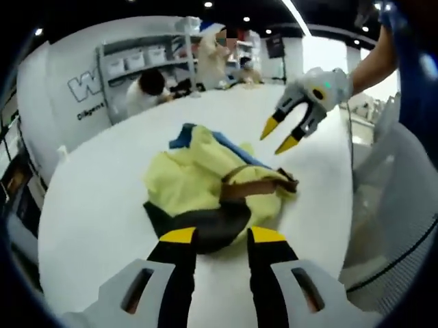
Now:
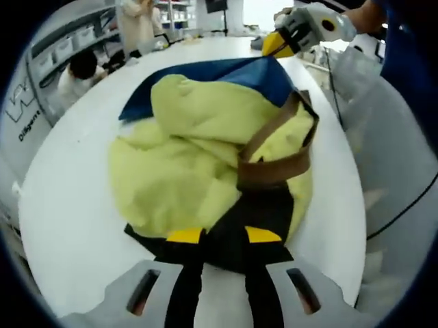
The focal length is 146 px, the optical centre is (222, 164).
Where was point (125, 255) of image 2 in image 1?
[112, 236]
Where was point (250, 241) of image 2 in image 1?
on the gripper
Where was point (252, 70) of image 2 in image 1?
moved
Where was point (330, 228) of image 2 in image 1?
hidden
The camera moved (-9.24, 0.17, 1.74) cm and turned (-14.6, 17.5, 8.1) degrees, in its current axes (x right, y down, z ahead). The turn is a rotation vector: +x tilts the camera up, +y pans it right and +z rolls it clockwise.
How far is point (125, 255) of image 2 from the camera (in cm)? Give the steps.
Match in image 1: (112, 236)
Lens distortion: too large to triangulate
Depth by eye ~ 10.8 cm
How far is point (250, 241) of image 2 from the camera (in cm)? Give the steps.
Match in image 1: it moves with the camera, so can't triangulate
Depth by eye ~ 8.3 cm
